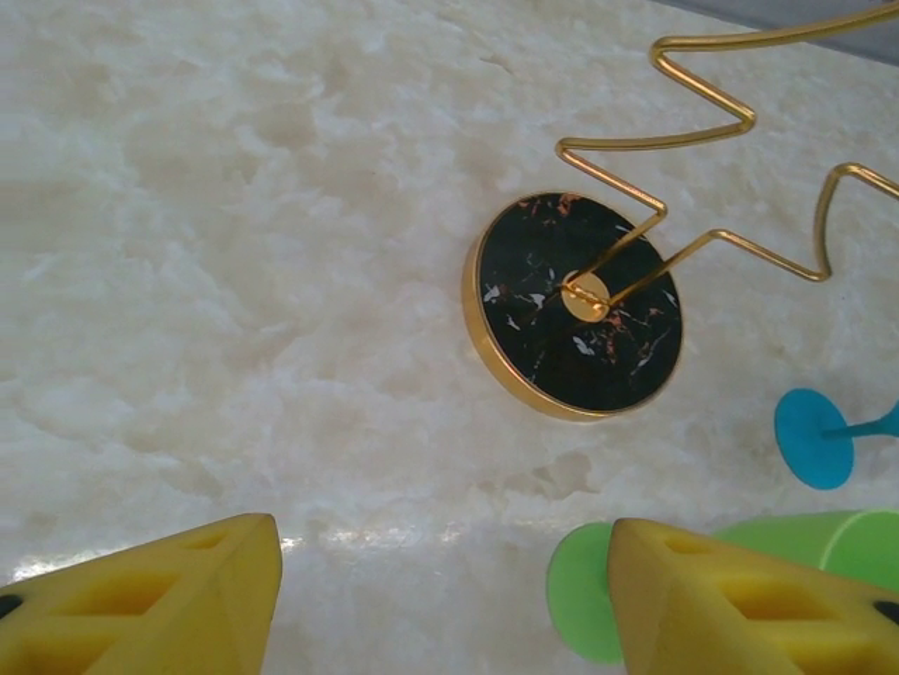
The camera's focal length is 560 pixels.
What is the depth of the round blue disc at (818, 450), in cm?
39.1
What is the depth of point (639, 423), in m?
0.361
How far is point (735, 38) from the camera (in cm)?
18.3
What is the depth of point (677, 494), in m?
0.354
